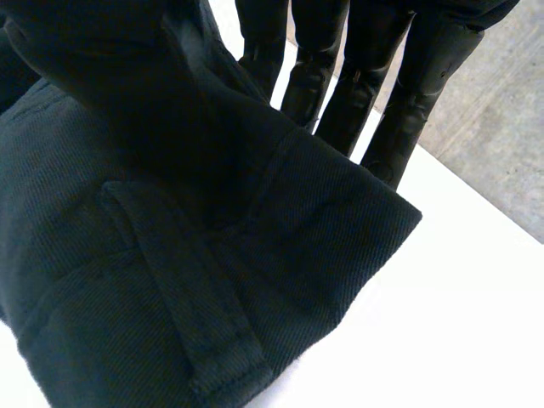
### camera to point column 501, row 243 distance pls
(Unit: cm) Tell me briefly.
From the lens, point column 501, row 243 is about 49 cm away.

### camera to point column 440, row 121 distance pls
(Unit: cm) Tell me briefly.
From the lens, point column 440, row 121 is about 63 cm away.

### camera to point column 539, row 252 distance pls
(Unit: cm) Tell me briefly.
From the lens, point column 539, row 252 is about 51 cm away.

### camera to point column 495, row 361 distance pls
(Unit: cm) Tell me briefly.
From the lens, point column 495, row 361 is about 32 cm away.

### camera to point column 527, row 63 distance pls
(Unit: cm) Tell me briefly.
From the lens, point column 527, row 63 is about 52 cm away.

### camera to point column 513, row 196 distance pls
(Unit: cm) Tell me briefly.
From the lens, point column 513, row 196 is about 56 cm away.

